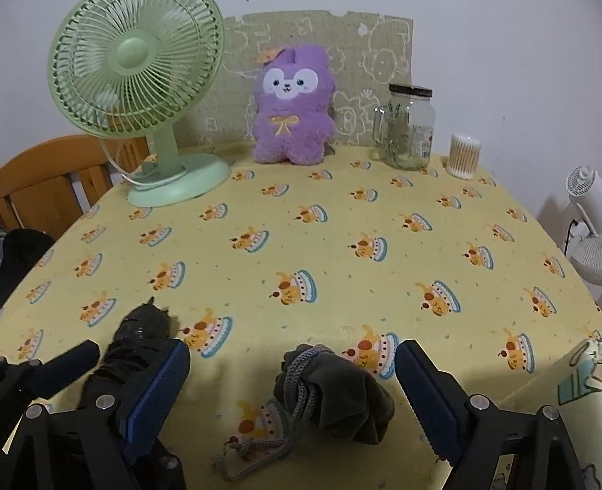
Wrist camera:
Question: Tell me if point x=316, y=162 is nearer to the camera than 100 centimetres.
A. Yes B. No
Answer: A. Yes

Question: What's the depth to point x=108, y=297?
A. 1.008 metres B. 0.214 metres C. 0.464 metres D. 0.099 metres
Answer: B. 0.214 metres

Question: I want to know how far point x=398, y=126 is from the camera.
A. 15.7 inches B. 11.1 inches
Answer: A. 15.7 inches

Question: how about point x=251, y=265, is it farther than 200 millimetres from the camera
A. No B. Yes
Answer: B. Yes

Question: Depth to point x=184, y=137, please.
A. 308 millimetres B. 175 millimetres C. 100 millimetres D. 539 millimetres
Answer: D. 539 millimetres

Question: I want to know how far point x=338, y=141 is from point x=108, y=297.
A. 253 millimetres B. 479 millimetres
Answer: B. 479 millimetres

